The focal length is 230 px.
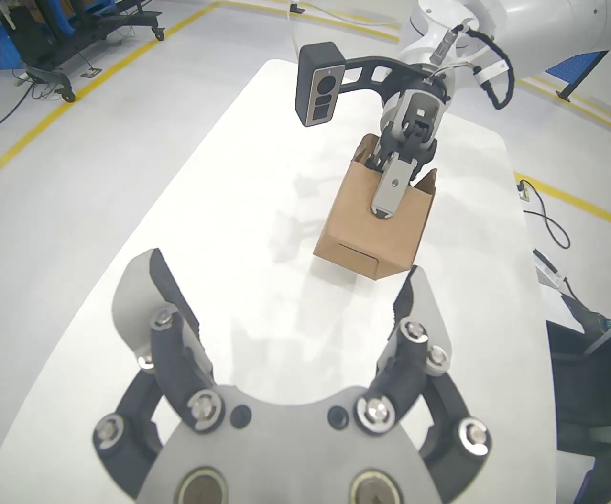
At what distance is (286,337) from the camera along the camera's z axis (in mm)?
254

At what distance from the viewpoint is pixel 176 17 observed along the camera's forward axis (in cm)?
198.2

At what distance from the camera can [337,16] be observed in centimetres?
225.4

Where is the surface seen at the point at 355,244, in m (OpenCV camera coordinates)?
(0.043, -0.007, 0.200)

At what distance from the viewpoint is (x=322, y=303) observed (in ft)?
0.926

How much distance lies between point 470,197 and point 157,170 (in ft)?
4.206

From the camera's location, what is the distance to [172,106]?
1.335 m

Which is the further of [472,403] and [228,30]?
[228,30]

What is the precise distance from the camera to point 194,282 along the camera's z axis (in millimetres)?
267

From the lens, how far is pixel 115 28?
1540mm

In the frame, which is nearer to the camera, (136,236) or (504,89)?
(504,89)

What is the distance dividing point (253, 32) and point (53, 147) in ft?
6.076

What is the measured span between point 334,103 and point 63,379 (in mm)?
389

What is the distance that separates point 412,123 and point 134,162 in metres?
1.373

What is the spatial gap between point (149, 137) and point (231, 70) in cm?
85.6

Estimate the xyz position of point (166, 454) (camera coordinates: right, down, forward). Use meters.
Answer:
(-0.032, 0.046, 0.047)

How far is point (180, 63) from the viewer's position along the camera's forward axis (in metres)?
1.577

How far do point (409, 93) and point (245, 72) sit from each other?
1887 mm

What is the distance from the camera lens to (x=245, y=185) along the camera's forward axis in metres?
0.349

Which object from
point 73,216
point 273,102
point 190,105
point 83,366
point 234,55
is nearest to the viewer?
point 83,366

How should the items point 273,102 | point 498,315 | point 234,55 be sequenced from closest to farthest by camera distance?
point 498,315, point 273,102, point 234,55

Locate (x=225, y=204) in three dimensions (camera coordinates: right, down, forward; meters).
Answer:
(-0.116, -0.069, 0.327)

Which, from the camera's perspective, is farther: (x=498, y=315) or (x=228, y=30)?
(x=228, y=30)
